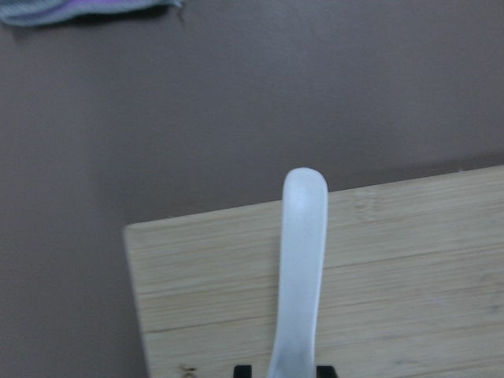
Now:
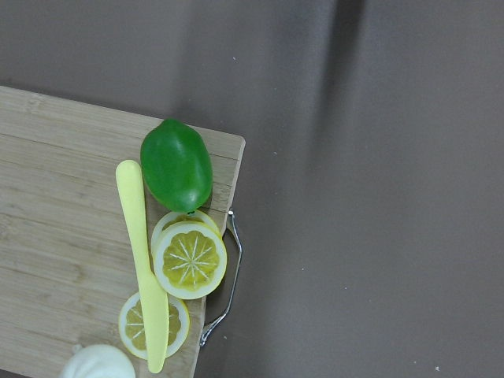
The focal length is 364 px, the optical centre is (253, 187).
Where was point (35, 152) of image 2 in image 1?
[400, 274]
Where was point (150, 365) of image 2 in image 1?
out of view
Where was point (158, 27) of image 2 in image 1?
[477, 33]
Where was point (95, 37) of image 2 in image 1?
[392, 80]
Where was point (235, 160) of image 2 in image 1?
out of view
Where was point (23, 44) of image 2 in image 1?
[289, 130]
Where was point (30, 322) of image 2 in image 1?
out of view
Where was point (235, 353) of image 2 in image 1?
out of view
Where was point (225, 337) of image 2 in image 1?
out of view
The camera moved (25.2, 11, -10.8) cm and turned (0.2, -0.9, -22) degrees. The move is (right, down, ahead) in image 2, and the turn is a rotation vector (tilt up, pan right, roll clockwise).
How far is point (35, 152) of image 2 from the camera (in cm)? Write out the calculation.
In image 1: (400, 274)
Lens distortion: small
Without the rotation = (400, 274) rotated by (-0.2, 0.9, 22) degrees = (363, 326)
Shift in x = 363 − 35 = 328 px
Pixels from centre = 363 − 253 = 110 px
Depth = (focal length × move right − pixels from centre × move ahead) / shift = (364 × 25.2 − 110 × (-10.8)) / 328 = (9172.8 − (-1188)) / 328 = 10360.8 / 328 = 31.6 cm
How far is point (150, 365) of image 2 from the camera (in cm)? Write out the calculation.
In image 1: out of view, so can't triangulate
Estimated depth ≈ 29.8 cm
